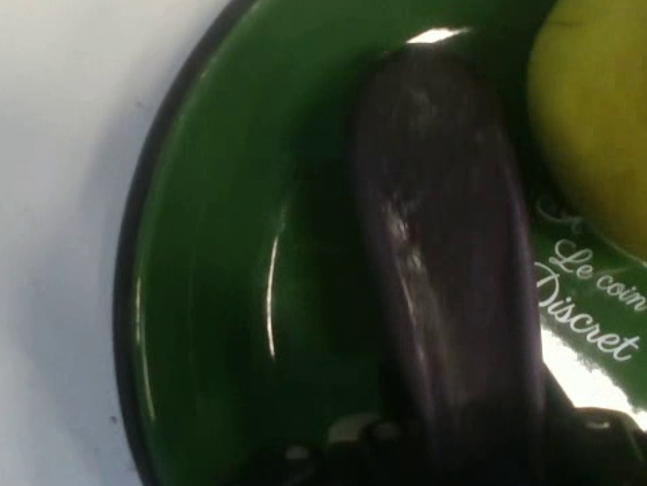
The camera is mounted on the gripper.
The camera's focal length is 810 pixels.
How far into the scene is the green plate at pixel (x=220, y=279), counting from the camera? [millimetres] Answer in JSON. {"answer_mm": 201}
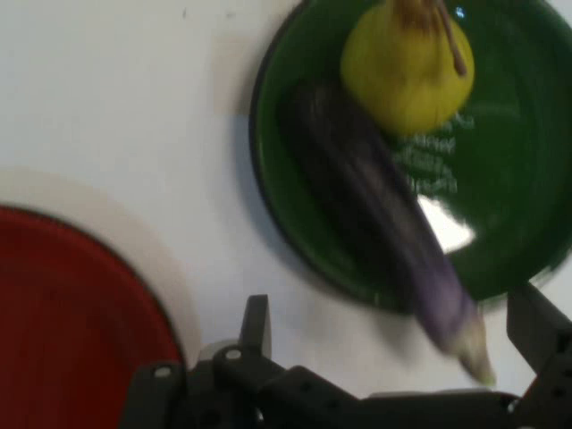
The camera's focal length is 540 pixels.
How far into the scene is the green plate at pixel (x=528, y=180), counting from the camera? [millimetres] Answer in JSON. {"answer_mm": 359}
